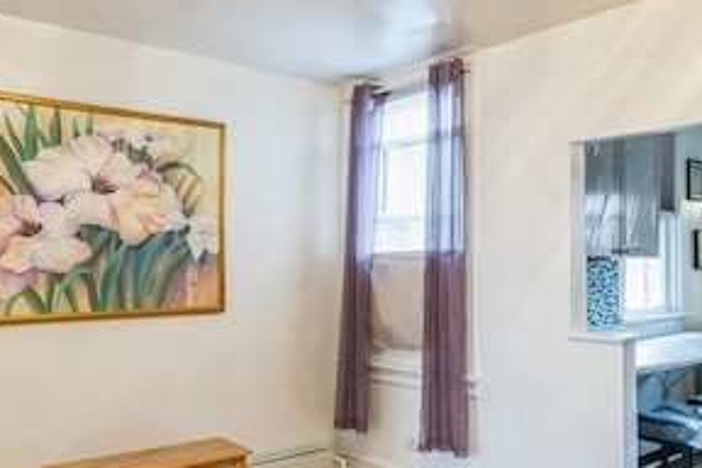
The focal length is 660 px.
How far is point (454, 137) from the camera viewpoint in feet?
11.6

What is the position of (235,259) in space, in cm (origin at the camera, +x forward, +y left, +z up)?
(399, 66, -16)

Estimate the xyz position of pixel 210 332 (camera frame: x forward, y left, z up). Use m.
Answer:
(3.87, 0.78, -0.58)

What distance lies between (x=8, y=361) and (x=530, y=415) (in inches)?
99.5

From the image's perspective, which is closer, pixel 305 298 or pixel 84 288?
pixel 84 288

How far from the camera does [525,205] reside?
330 cm

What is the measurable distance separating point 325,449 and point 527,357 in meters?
1.66

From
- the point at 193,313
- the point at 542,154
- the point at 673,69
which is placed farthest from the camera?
the point at 193,313

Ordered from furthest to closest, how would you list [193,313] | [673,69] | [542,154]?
1. [193,313]
2. [542,154]
3. [673,69]

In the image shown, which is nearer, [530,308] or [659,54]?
[659,54]

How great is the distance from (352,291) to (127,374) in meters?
1.35

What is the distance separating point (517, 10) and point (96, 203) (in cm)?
226

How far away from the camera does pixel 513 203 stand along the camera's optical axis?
3.36 m

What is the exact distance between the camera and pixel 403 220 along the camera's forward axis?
4062 millimetres

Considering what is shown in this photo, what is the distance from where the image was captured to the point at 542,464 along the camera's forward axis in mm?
3138

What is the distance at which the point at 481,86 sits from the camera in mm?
3518

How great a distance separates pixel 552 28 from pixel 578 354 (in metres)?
1.58

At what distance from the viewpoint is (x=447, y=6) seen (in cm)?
297

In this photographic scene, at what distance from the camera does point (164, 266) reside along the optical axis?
3695 mm

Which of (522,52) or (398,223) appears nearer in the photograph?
(522,52)

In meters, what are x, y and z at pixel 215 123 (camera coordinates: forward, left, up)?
(3.90, 0.75, 0.62)

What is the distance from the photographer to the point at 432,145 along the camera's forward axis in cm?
363

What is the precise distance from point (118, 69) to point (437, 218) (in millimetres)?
1836
